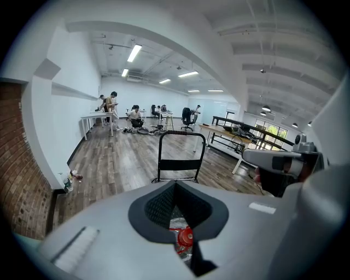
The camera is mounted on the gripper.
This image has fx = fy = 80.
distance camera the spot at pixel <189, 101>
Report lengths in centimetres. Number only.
666
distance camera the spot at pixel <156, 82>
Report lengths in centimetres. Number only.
541
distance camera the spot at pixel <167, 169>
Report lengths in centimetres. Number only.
87
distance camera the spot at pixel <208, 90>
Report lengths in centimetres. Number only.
546
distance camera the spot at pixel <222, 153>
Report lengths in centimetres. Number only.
218
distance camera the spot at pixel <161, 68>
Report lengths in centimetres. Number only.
385
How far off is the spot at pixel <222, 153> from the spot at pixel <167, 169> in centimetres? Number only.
198
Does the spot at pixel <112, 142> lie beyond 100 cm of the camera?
Yes
